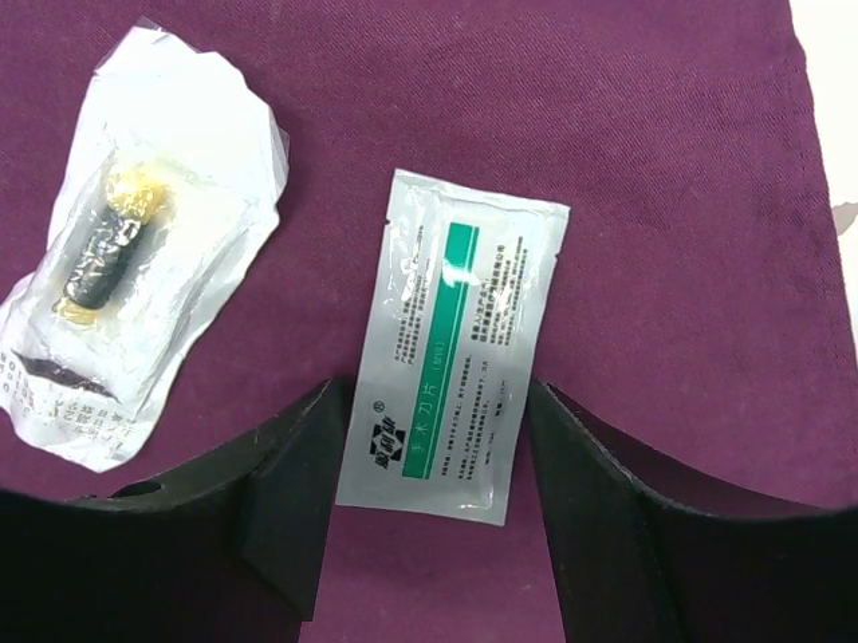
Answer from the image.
1. What is the real-world size of the sachet at [463, 323] at its longest?
a: 5.4 cm b: 9.4 cm c: 27.9 cm d: 16.2 cm
b: 9.4 cm
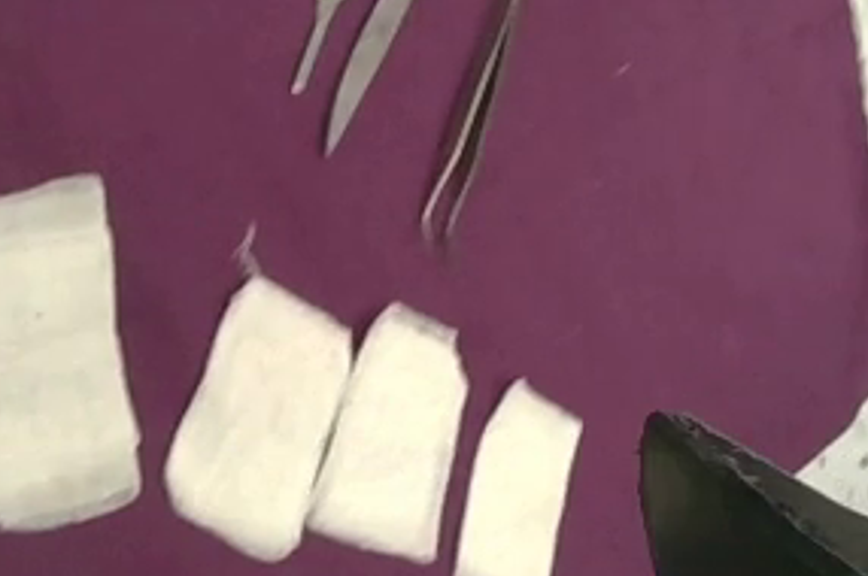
2. What is the real-world size of the gauze at [283, 410] at its longest?
a: 6.6 cm b: 13.5 cm
a: 6.6 cm
